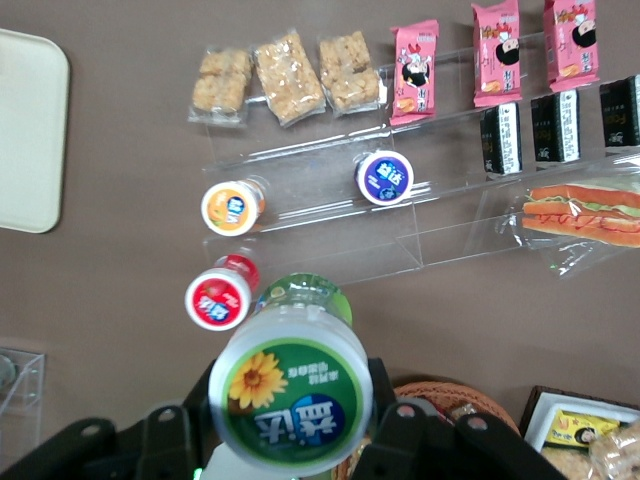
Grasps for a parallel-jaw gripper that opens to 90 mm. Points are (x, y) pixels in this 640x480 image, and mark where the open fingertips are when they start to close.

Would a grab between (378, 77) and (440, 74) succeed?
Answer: Yes

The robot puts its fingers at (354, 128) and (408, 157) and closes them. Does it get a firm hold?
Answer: No

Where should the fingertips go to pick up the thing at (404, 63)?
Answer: [[383, 77], [435, 77]]

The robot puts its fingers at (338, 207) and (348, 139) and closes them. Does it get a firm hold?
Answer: No

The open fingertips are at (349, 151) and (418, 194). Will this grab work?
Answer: Yes

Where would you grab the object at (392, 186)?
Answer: [[375, 212], [386, 143]]

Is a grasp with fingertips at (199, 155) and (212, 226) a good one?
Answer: No

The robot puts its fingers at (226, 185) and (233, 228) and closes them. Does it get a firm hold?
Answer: No

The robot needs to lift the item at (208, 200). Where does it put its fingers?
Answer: [[220, 174], [251, 238]]

